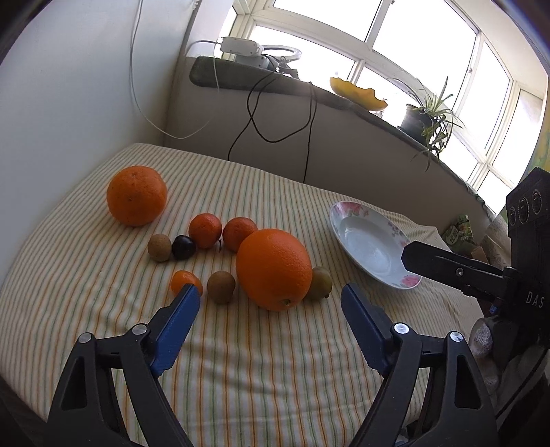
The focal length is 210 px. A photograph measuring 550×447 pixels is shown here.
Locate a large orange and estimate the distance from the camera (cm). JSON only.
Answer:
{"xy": [273, 269], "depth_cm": 15.1}

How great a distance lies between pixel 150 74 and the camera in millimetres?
296

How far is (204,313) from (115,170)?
26.3 centimetres

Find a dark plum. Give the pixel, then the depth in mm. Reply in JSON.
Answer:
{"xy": [183, 246], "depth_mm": 187}

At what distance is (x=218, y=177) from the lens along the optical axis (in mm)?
321

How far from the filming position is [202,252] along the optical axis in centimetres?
20.9

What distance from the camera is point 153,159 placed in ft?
0.998

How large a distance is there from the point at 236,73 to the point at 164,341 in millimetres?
537

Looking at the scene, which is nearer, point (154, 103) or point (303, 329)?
point (303, 329)

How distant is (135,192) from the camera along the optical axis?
17.5cm

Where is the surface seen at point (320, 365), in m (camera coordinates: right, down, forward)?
(0.039, 0.121, 0.149)

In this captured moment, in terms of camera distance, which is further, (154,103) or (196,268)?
(154,103)

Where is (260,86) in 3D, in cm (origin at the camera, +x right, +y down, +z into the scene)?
(-3.3, -32.5, 42.5)

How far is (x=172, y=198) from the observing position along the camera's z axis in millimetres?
253

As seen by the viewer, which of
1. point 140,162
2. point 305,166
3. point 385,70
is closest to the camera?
point 140,162

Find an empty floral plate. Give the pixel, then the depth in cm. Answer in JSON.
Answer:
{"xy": [373, 242], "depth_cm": 31.6}

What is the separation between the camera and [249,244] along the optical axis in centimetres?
16.8

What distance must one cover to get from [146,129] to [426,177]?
0.846 metres

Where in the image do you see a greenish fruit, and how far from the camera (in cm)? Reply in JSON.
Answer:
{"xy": [320, 282], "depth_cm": 19.3}

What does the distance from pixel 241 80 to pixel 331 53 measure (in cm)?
92.9

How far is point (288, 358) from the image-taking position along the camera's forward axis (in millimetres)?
148
